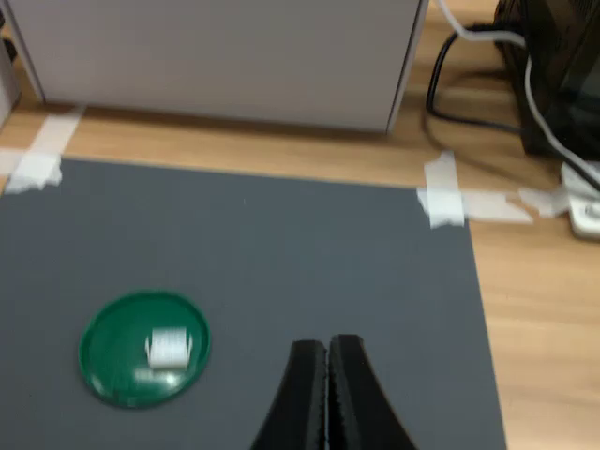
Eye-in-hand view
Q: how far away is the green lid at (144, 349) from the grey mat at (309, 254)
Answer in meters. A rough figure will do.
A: 0.15 meters.
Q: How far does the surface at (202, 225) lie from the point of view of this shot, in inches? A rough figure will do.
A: 19 inches.
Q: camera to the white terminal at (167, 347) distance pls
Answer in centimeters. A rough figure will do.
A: 39 centimeters.
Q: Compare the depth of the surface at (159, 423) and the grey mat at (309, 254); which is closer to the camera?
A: The surface at (159, 423).
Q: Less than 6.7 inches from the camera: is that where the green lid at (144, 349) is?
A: Nope.
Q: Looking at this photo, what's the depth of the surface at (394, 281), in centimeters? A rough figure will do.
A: 45 centimeters.
